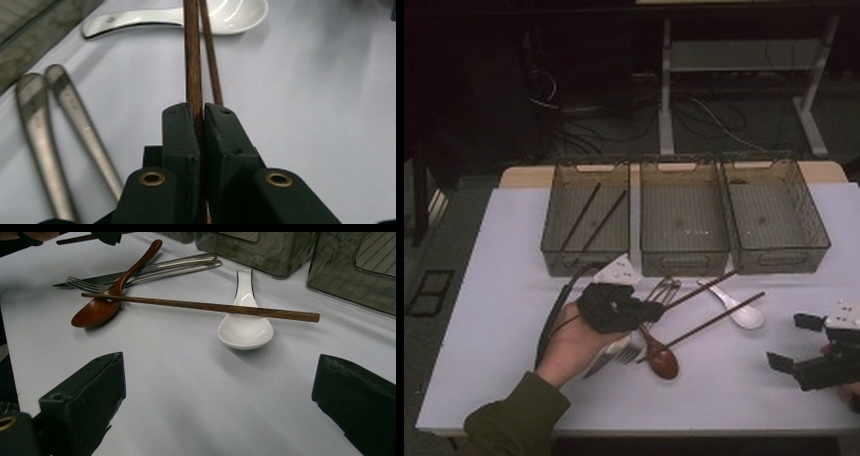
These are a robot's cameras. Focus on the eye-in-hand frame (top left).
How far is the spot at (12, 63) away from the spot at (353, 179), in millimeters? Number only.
211
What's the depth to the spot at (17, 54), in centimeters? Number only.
16.6
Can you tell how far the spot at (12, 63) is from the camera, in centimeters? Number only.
16.4
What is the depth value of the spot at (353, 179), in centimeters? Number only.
19.5
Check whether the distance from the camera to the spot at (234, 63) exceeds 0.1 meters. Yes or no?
Yes.
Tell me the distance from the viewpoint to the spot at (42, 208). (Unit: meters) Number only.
0.144
